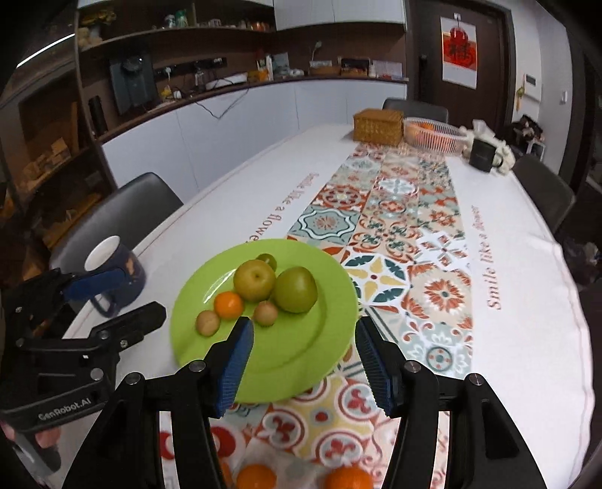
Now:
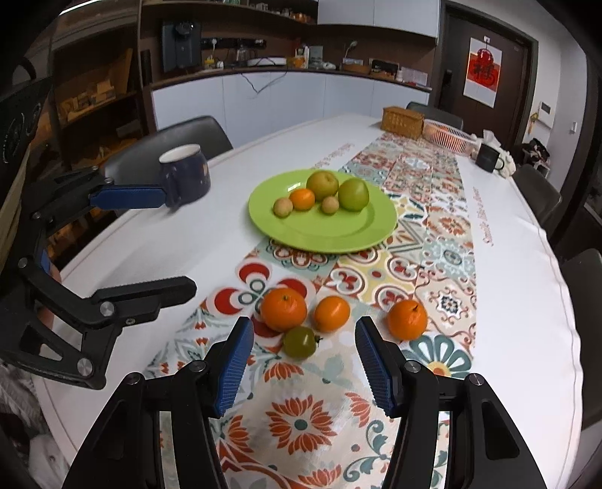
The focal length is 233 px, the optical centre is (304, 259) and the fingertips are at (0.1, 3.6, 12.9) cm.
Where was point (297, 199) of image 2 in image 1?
[222, 308]
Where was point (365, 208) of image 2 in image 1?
[316, 304]
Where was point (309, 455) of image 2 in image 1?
out of view
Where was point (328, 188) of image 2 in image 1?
[257, 290]
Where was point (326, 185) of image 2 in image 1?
[253, 286]
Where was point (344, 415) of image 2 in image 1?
out of view
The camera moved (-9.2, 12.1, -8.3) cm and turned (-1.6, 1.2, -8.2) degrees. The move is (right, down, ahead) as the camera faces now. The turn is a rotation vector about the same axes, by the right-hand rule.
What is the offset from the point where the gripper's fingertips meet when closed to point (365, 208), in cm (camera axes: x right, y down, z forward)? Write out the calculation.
Same point in image 1: (316, 304)
Lens distortion: small
Without the rotation = (316, 304) rotated by (1.6, -1.2, 8.2) degrees = (305, 298)
Parallax in y = 298 − 208 = 90 px
Pixels from centre = 298 − 259 = 39 px
Depth = (focal length × move down − pixels from centre × move ahead) / parallax = (233 × 12.1 − 39 × (-8.3)) / 90 = (2819.3 − (-323.7)) / 90 = 3143 / 90 = 34.9 cm
Right of the camera ≈ 9.6 cm
Down from the camera ≈ -8.0 cm
From the fingertips = (right, down, depth) − fingertips = (9.6, -8.0, 34.9) − (0.1, 3.6, 12.9) = (9.5, -11.6, 22.0) cm
Between the fingers? no
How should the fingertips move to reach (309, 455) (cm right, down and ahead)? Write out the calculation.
Same point in image 1: out of view, so can't triangulate
Estimated depth ≈ 13.1 cm
Right of the camera ≈ 0.4 cm
Down from the camera ≈ 15.1 cm
From the fingertips = (right, down, depth) − fingertips = (0.4, 15.1, 13.1) − (0.1, 3.6, 12.9) = (0.3, 11.5, 0.2) cm
Between the fingers? no
